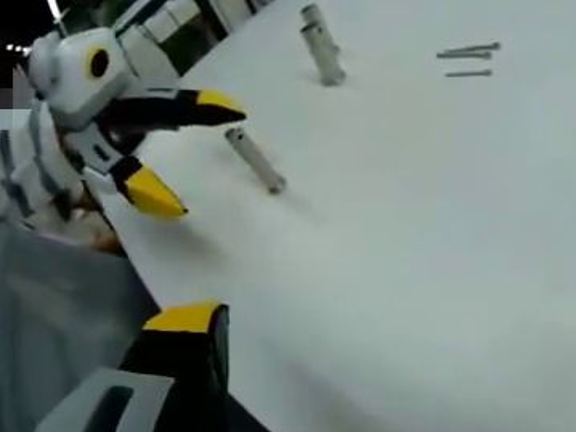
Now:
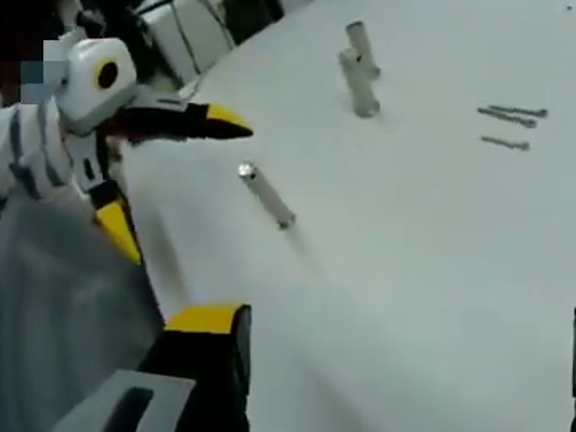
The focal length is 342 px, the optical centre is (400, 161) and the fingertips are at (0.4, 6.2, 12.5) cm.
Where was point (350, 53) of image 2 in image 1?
[311, 30]
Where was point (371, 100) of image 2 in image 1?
[337, 70]
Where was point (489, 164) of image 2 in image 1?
[455, 96]
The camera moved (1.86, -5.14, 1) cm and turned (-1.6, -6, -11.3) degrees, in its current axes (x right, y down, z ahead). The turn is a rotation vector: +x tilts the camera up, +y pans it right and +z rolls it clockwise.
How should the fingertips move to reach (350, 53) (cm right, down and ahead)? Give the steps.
In image 1: (311, 30)
Lens distortion: too large to triangulate
Depth: about 28.3 cm
Right of the camera: about -4.4 cm
Down from the camera: about -9.3 cm
Offset = (right, down, depth) - fingertips = (-4.4, -9.3, 28.3) - (0.4, 6.2, 12.5) = (-4.8, -15.5, 15.8) cm
If I closed now, would that point be between the fingertips? no
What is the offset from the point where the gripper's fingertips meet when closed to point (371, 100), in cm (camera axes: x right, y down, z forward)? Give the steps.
In image 1: (337, 70)
Lens distortion: too large to triangulate
Depth: about 31.6 cm
Right of the camera = (x - centre x) * depth / focal length = (371 - 400) * 31.6 / 342 = -2.7 cm
Down from the camera = (y - centre y) * depth / focal length = (100 - 161) * 31.6 / 342 = -5.6 cm
Offset = (right, down, depth) - fingertips = (-2.7, -5.6, 31.6) - (0.4, 6.2, 12.5) = (-3.1, -11.8, 19.1) cm
If I closed now, would that point be between the fingertips? no
